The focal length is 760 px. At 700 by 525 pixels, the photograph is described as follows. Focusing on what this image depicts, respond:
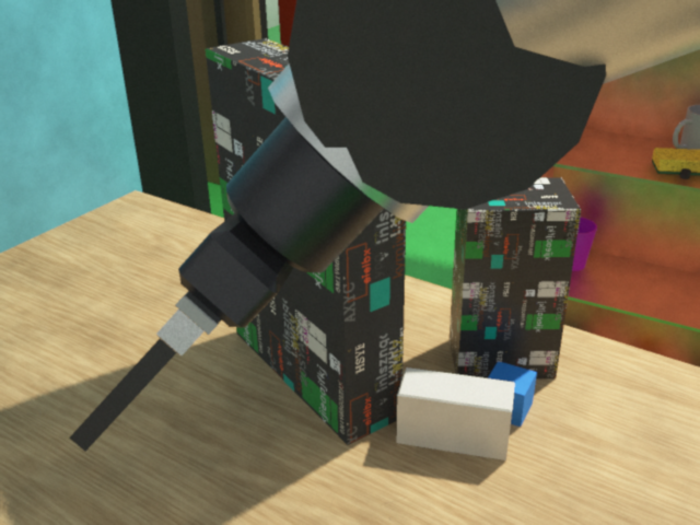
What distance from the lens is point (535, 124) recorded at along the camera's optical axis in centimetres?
25.9

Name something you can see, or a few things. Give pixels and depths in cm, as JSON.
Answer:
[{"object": "box", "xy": [513, 280], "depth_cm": 64.9}, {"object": "block", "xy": [455, 412], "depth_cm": 60.1}]

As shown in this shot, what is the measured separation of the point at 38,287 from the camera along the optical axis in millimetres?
861

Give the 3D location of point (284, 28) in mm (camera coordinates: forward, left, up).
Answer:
(2806, 240, 861)

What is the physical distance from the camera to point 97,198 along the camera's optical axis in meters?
1.036

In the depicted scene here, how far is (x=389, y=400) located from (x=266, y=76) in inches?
11.10

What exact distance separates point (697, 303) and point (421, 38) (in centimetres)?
160.9

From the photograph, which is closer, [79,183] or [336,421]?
[336,421]

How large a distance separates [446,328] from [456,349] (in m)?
0.076

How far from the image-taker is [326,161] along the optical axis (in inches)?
11.66

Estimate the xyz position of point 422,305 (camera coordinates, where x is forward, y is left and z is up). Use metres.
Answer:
(0.814, -0.078, -0.046)

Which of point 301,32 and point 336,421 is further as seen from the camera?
point 336,421

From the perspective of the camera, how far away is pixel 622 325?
1.941 metres

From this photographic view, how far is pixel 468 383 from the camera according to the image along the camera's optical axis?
616 mm

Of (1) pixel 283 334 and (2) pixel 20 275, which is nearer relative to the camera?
(1) pixel 283 334

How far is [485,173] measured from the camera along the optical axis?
272mm

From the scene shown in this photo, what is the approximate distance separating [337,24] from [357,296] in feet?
1.068

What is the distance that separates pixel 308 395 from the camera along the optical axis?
26.24 inches
